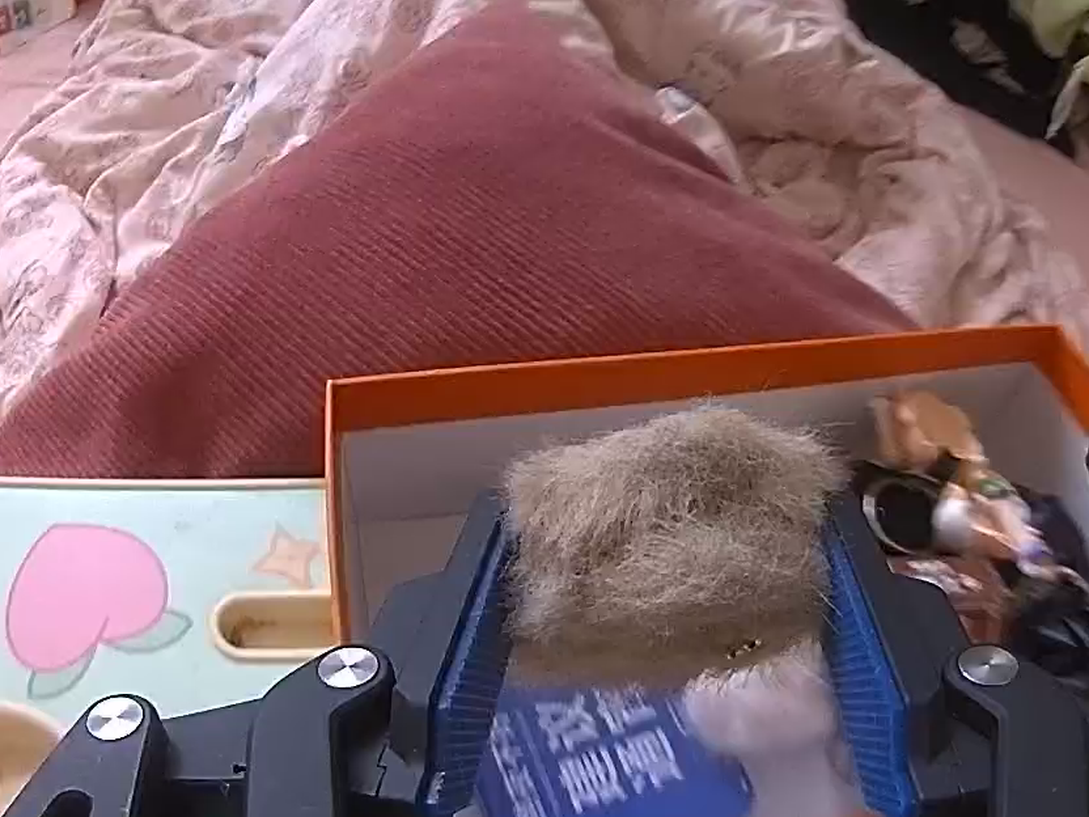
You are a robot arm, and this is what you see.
open gripper how much for the brown fur ball @ (x=668, y=557)? I need it in cm. -> About 4.2 cm
Please report the distance between the lens and the orange box @ (x=420, y=445). I need it in cm. -> About 21.1 cm
How far into the scene is the brown fur ball @ (x=668, y=557), counting from the camera? I need it in cm. -> About 10.5 cm
